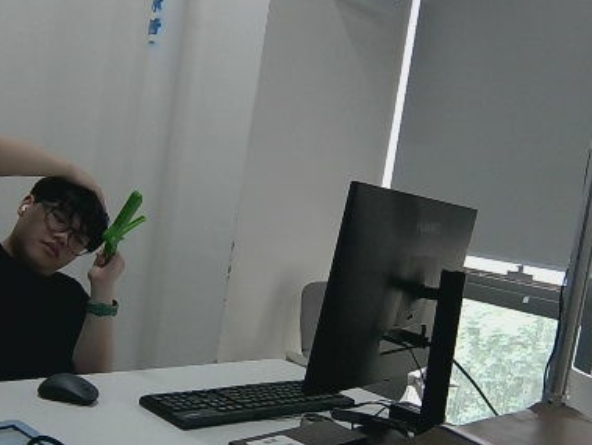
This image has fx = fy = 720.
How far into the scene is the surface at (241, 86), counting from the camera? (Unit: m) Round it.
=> ~2.5 m
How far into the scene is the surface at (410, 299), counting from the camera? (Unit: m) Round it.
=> ~1.2 m
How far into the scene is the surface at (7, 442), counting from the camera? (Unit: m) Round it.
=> ~0.9 m
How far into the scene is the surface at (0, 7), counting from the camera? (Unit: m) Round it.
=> ~2.4 m
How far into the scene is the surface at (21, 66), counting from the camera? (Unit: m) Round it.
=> ~2.5 m
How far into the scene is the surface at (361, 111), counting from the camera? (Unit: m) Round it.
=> ~2.9 m
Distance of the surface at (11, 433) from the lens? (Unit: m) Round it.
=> ~1.0 m
